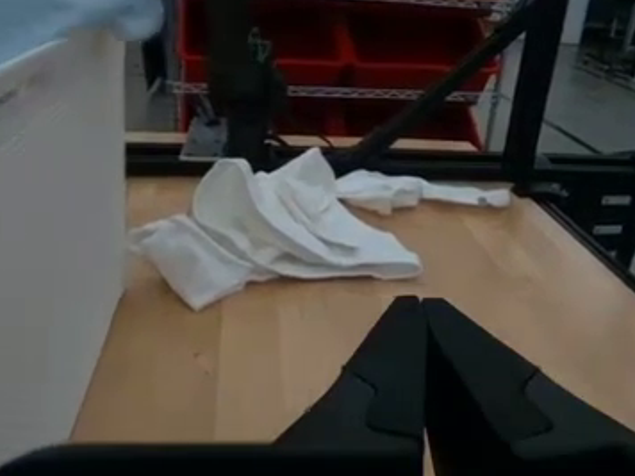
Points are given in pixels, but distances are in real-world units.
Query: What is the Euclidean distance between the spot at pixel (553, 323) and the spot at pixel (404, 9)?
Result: 70.4 in
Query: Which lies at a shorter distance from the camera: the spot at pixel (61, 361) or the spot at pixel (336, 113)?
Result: the spot at pixel (61, 361)
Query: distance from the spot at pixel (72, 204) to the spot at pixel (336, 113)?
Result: 71.5 in
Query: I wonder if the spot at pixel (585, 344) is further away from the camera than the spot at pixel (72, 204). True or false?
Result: true
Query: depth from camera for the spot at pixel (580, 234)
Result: 24.8 in
